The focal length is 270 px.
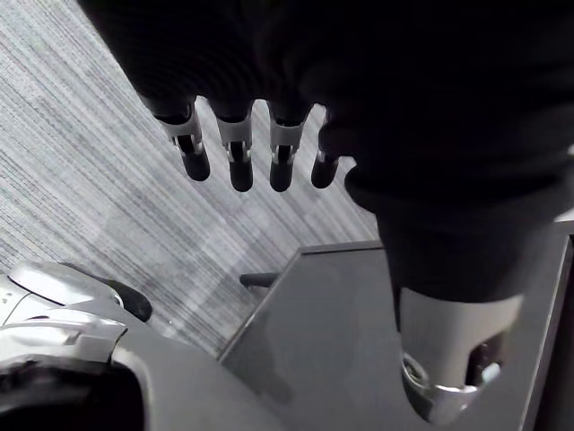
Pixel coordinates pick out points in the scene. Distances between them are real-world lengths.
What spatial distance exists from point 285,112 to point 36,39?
0.641m

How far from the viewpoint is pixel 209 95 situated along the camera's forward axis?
9.0cm

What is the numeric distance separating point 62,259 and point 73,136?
0.747 ft

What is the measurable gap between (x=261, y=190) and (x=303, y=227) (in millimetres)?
164

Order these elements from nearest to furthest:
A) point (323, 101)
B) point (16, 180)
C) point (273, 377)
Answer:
point (323, 101) → point (273, 377) → point (16, 180)

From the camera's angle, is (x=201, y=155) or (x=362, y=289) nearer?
(x=201, y=155)

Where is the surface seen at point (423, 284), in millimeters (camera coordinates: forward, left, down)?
(64, -30, 14)

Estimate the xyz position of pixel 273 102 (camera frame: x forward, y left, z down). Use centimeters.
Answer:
(12.5, 1.0, -5.5)

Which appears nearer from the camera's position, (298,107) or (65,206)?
(298,107)

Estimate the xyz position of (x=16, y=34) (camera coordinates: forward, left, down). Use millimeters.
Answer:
(464, 491, -331)

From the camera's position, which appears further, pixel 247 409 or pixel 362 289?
pixel 362 289

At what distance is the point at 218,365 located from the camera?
0.125 m

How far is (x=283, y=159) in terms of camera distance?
0.582ft

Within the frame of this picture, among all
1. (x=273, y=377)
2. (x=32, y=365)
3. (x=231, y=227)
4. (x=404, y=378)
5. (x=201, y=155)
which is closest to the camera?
(x=404, y=378)

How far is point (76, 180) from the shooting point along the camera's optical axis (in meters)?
0.508

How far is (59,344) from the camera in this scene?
0.113m

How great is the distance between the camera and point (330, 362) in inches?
10.03

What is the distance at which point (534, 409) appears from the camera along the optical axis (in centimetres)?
14.1

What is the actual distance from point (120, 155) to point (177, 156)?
0.106m

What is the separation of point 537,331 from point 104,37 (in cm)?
24.6

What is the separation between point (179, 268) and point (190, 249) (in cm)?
4.8

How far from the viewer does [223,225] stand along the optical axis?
657mm

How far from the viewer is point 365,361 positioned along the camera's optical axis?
23.0 centimetres
